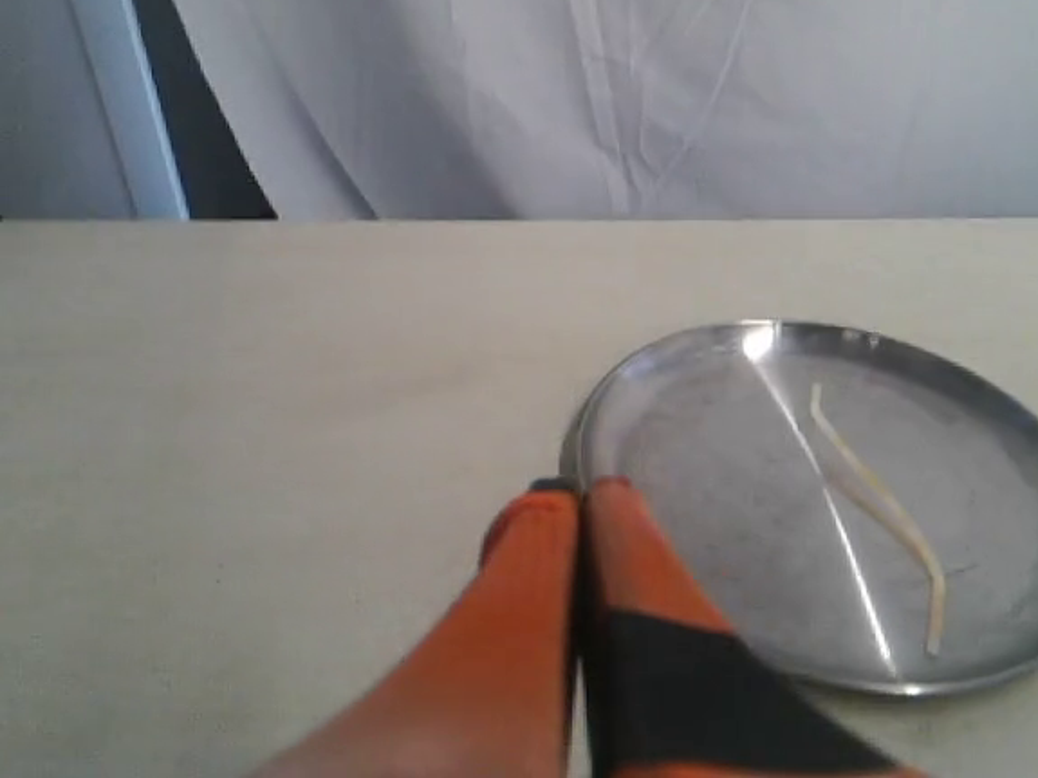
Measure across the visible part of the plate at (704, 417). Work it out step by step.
True size ≈ 25.8 cm
Edge pixels: (686, 331), (1035, 669)
Size in the image = √((1035 − 686)² + (669 − 331)²) = 486 px
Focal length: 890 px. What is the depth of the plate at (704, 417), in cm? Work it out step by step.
Depth = focal length × true size ÷ size in the image = 890 × 25.8 ÷ 486 = 47.2 cm
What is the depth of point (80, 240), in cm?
67.4
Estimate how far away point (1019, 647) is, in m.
0.375
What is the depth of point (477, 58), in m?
0.781
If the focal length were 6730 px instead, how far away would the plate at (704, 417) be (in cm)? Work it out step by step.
Depth = focal length × true size ÷ size in the image = 6730 × 25.8 ÷ 486 = 357.3 cm
